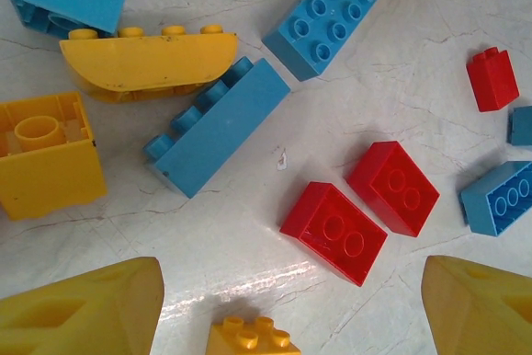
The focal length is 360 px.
- Should someone push the long yellow lego seen at (130, 67) rightward, as the camera sees it, to bring it within the gripper's reach? Return JSON.
- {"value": "yes"}
- If every pixel's y is replaced by the image height minus y, which side of the yellow brick seen at (233, 340) does the long yellow lego seen at (130, 67) land on, right or left? Return JSON.
- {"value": "left"}
- If someone looked at this image through the back of the sheet, on which side of the yellow brick seen at (233, 340) would they see the red lego seen at (325, 222), left or right? Return JSON.
- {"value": "left"}
